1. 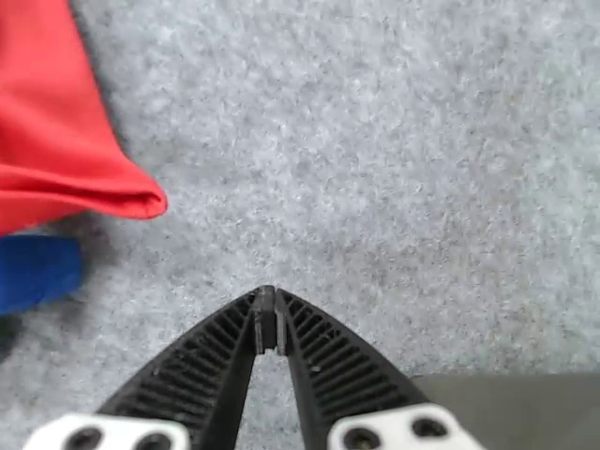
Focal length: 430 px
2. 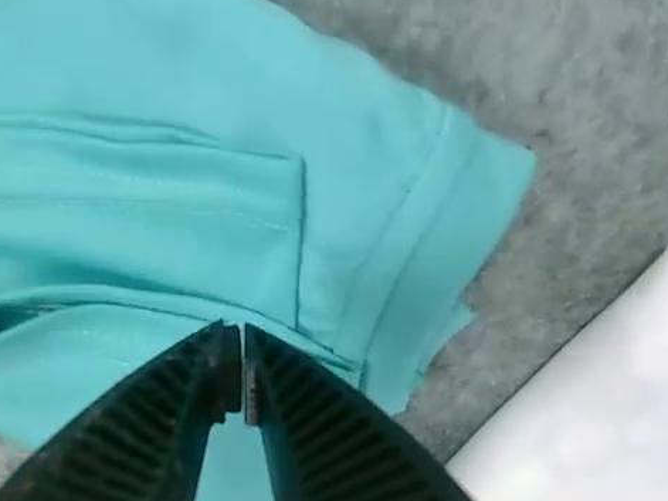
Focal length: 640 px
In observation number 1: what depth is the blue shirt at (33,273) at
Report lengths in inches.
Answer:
4.8
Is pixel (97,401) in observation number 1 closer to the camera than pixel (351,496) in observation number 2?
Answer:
Nope.
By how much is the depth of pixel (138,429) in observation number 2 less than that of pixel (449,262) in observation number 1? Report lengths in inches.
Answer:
2.7
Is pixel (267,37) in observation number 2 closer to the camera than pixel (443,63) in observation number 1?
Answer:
Yep.
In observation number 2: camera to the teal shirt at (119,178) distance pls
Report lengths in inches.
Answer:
5.6
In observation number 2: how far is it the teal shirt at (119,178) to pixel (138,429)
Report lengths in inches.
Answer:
2.6
